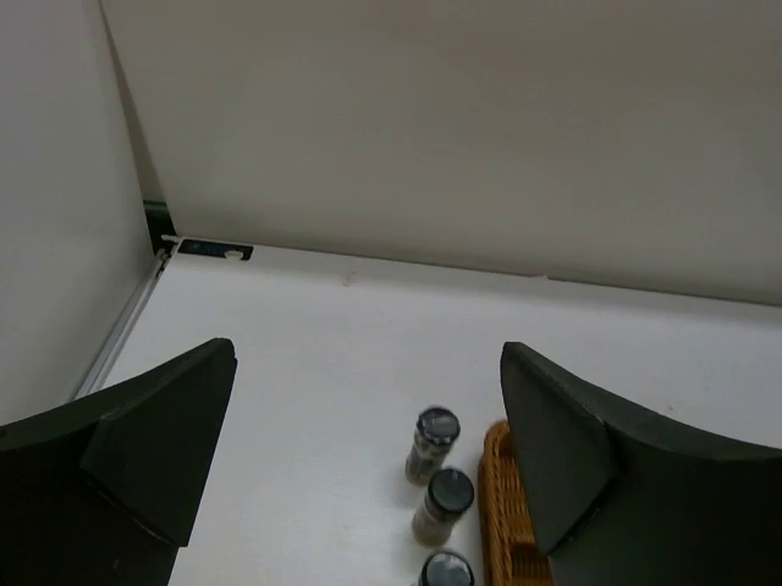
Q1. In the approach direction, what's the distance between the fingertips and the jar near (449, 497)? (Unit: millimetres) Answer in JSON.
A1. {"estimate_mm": 44}

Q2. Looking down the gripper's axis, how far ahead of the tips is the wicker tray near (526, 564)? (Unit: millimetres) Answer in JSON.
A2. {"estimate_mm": 11}

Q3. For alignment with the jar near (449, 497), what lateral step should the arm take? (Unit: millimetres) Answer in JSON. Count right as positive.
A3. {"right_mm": 62}

